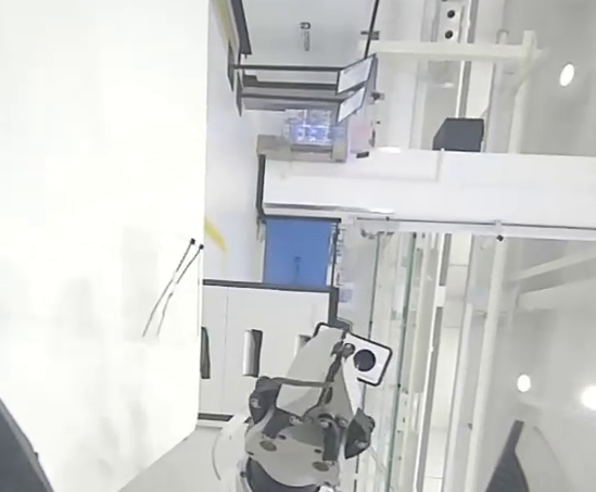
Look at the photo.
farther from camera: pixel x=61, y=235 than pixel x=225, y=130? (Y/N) N
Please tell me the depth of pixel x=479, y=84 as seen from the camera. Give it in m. approx. 5.62 meters
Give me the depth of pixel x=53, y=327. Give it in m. approx. 0.28 meters
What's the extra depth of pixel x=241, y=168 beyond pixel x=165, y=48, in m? approx. 3.58 meters
